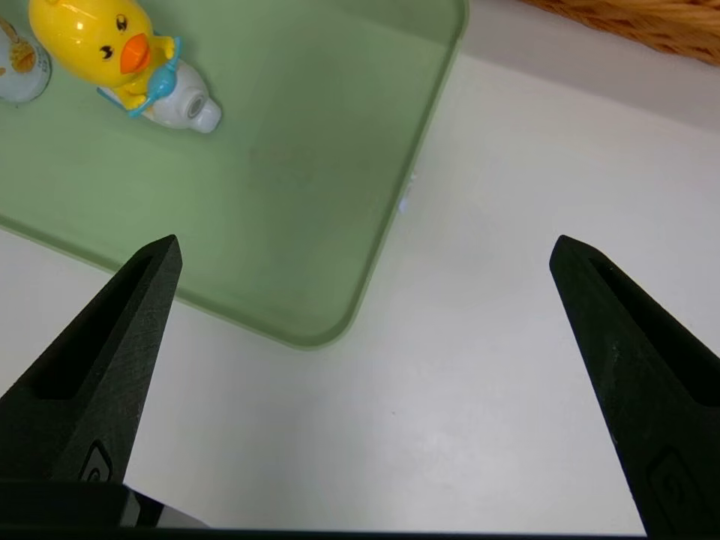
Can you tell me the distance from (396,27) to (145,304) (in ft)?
1.007

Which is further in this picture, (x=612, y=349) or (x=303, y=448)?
(x=303, y=448)

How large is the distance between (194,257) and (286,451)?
151 millimetres

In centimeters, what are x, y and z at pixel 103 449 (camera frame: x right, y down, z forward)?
(-4.1, 2.9, 7.4)

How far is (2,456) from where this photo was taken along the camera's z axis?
59 mm

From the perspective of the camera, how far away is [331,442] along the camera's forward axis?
13.13 inches

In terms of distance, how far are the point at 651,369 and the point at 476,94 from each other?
0.952 ft

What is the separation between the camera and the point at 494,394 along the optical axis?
331mm

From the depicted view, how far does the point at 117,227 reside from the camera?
1.114 ft

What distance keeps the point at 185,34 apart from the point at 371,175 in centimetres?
16.9

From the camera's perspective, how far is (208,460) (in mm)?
336

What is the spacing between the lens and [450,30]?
33.6cm

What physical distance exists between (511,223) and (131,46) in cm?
25.1

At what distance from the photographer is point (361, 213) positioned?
0.335 m

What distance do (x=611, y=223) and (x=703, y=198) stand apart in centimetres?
5.9

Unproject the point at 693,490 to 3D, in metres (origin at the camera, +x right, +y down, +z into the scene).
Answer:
(0.047, 0.031, 0.072)

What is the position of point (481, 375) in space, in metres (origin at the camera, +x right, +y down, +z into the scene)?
(0.080, 0.071, 0.332)

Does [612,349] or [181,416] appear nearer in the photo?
[612,349]

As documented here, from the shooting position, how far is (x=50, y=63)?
0.344 m

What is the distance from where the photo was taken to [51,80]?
1.128ft
